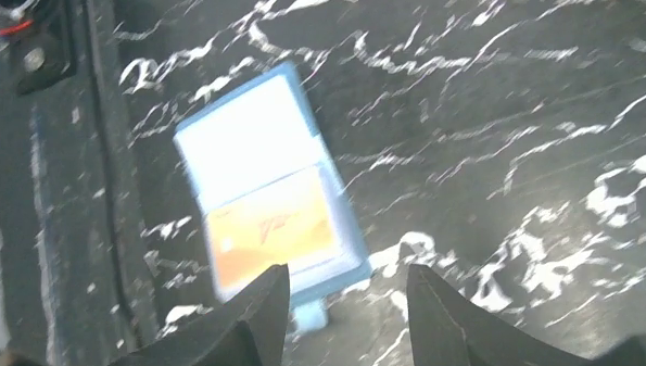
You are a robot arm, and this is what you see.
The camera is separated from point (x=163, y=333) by 351 millimeters.
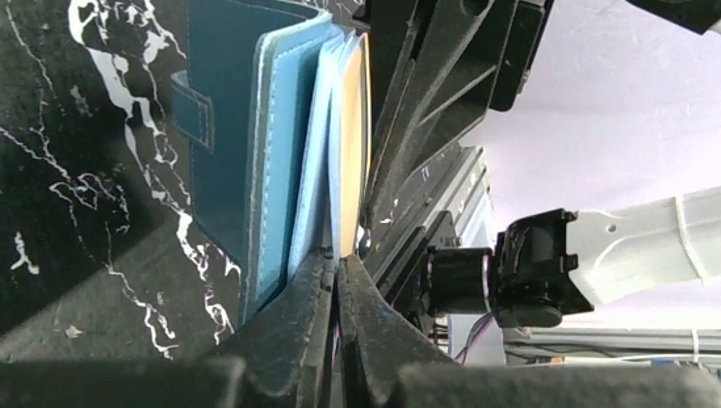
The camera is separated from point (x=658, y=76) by 670 millimeters.
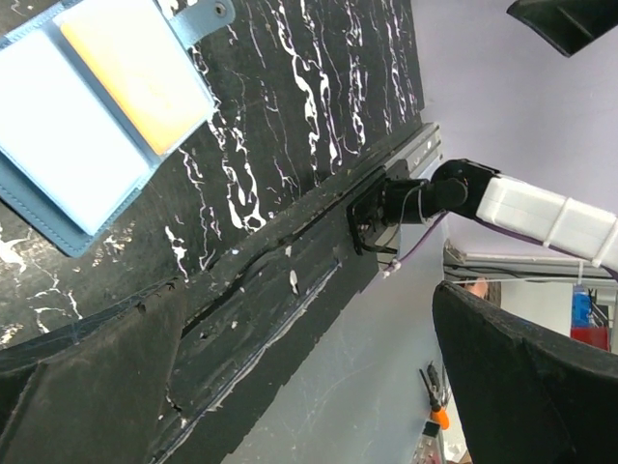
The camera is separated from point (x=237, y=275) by 361 millimeters.
